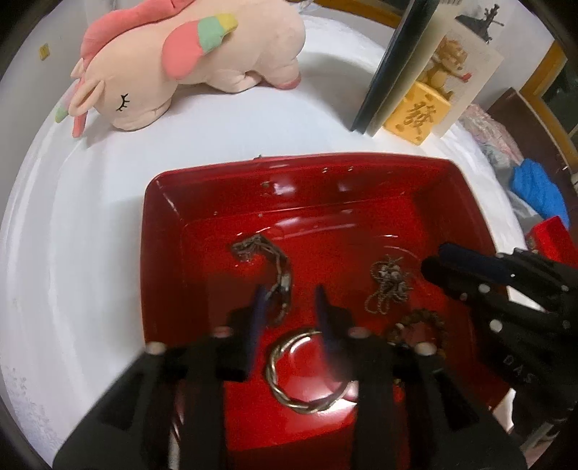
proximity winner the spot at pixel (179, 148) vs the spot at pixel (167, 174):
spot at pixel (167, 174)
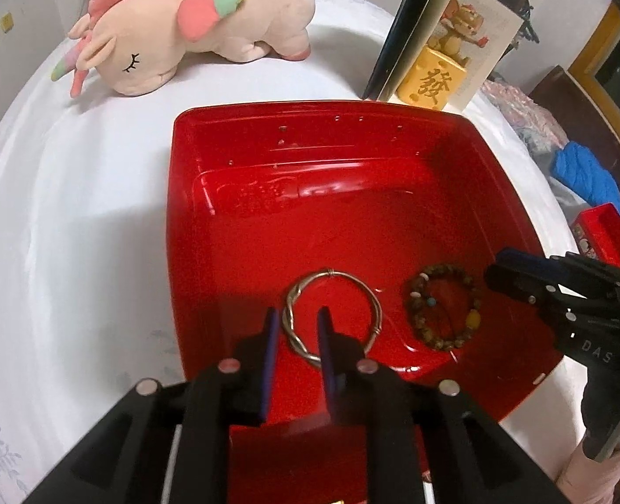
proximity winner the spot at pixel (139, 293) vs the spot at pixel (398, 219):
spot at pixel (139, 293)
